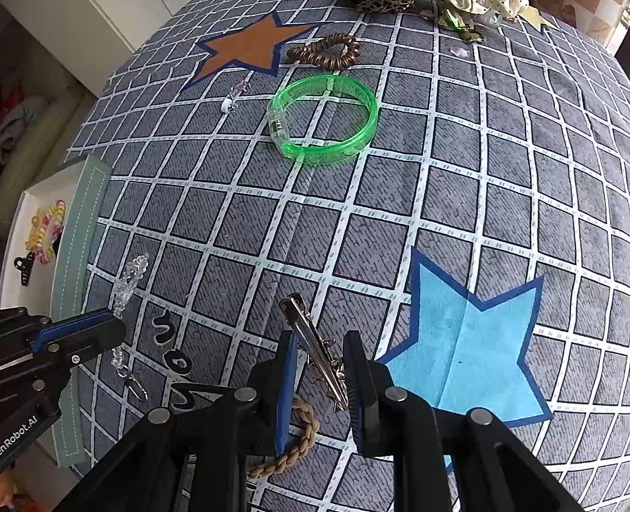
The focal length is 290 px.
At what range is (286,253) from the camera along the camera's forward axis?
0.165 meters

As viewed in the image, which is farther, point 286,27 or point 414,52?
point 286,27

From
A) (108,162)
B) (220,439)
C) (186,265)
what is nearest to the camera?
(220,439)

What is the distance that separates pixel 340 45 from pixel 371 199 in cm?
16.8

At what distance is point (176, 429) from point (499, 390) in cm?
15.5

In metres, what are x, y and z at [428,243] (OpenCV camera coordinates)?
(0.063, -0.007, 0.150)

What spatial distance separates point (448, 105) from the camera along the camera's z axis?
0.566 feet

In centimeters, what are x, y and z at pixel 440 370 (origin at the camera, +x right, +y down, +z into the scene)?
(6.7, 6.0, 13.2)

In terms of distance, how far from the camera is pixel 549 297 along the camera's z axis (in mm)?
128

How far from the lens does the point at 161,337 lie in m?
0.167

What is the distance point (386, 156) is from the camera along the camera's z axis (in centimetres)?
17.0

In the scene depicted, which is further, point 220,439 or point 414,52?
point 414,52

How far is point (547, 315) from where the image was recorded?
12.4 cm

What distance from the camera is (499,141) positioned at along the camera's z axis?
0.521 ft

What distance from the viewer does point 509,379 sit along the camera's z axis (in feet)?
0.398

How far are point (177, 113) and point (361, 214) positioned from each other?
0.200m

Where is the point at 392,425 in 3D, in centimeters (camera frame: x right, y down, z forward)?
(2.2, 4.8, 6.9)

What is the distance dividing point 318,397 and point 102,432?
0.648ft

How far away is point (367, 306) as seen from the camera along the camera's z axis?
0.487 feet

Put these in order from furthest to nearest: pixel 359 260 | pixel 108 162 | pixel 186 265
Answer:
pixel 108 162 > pixel 186 265 > pixel 359 260

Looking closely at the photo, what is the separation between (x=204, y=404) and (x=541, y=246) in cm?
23.0

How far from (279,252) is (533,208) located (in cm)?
16.5

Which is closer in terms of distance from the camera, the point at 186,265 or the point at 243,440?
the point at 243,440
